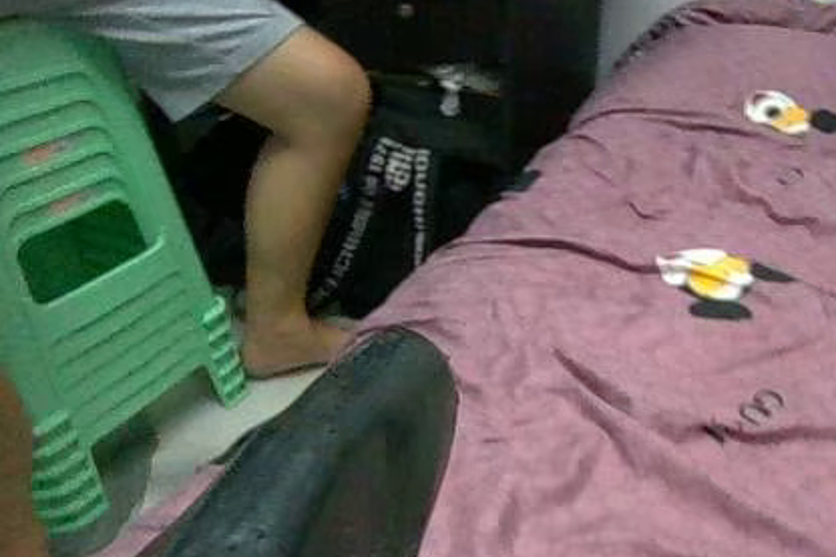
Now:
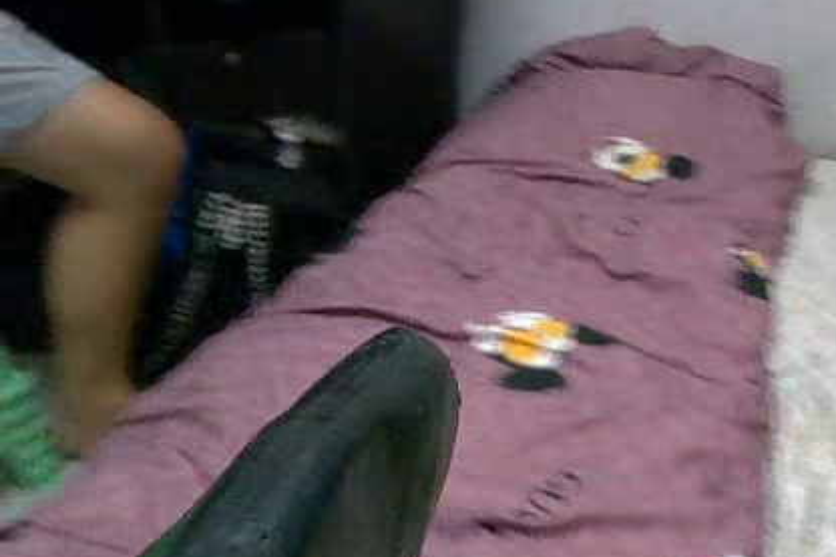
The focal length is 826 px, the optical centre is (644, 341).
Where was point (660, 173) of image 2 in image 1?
[807, 127]
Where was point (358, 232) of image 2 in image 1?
[536, 173]
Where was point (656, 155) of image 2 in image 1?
[803, 110]
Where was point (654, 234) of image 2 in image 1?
[814, 182]
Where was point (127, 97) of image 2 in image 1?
[326, 44]
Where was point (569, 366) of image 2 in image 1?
[753, 300]
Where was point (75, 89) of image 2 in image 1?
[288, 35]
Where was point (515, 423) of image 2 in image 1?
[713, 346]
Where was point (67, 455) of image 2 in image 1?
[248, 375]
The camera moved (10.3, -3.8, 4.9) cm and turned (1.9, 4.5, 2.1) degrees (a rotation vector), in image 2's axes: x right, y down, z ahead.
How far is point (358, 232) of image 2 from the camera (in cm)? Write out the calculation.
Same point in image 1: (536, 173)
Lens distortion: small
With the camera's turn undone = (536, 173) rotated by (-1.9, -4.5, -2.1) degrees = (464, 205)
Parallax in x = 464 - 358 = 106 px
Pixels from centre = 464 - 644 = -180 px
Depth = (focal length · move right - pixels from centre · move ahead) / parallax = (826 · 10.3 - (-180) · 4.9) / 106 = (8507.8 - (-882)) / 106 = 9389.8 / 106 = 88.6 cm
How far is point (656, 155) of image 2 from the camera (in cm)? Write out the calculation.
Same point in image 1: (803, 110)
Lens distortion: small
With the camera's turn undone = (803, 110) rotated by (-1.9, -4.5, -2.1) degrees = (728, 137)
Parallax in x = 728 - 656 = 72 px
Pixels from centre = 728 - 644 = 84 px
Depth = (focal length · move right - pixels from centre · move ahead) / parallax = (826 · 10.3 - 84 · 4.9) / 72 = (8507.8 - 411.6) / 72 = 8096.2 / 72 = 112.4 cm
